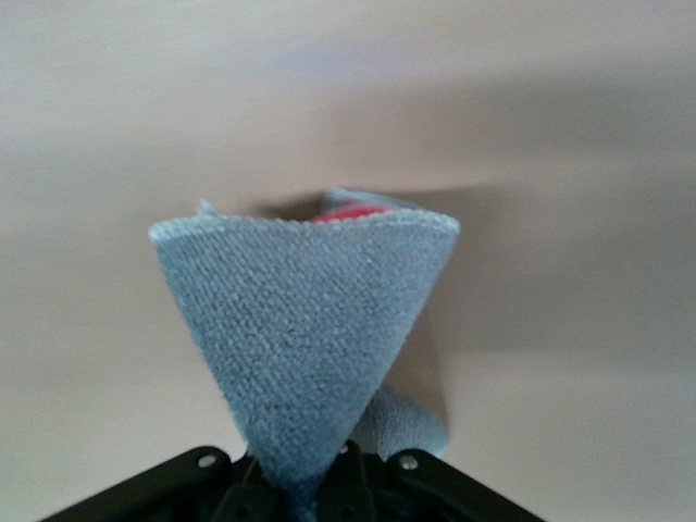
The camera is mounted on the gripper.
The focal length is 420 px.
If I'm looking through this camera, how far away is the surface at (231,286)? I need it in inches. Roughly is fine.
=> about 4 inches
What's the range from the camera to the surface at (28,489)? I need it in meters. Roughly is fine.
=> about 0.32 meters
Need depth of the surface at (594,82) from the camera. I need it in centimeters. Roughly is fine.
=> about 16 centimeters
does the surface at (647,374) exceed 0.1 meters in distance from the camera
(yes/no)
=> yes
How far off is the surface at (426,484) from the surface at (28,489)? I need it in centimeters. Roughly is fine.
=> about 37 centimeters
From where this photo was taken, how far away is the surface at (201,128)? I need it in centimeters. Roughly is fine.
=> about 18 centimeters
